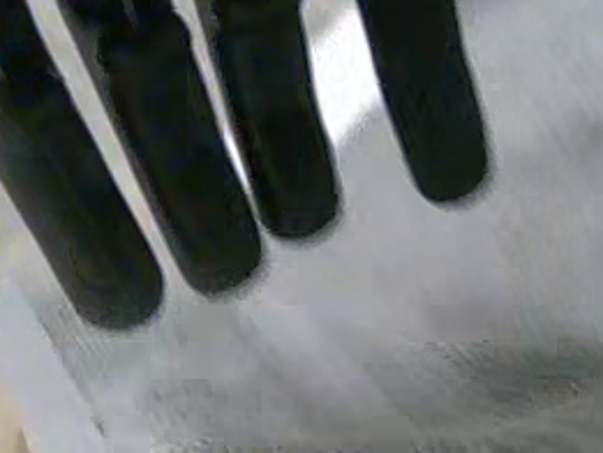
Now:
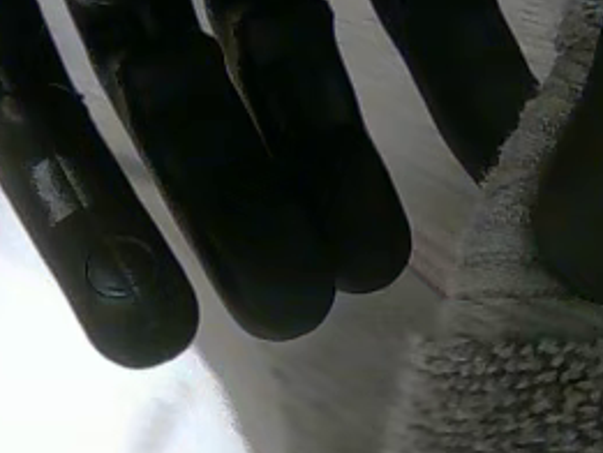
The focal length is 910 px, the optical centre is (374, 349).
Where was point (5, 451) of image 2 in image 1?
out of view
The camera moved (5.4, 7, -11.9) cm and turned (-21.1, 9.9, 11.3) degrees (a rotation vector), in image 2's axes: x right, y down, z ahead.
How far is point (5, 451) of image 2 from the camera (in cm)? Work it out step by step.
In image 1: out of view, so can't triangulate
Depth by eye ≈ 30.3 cm
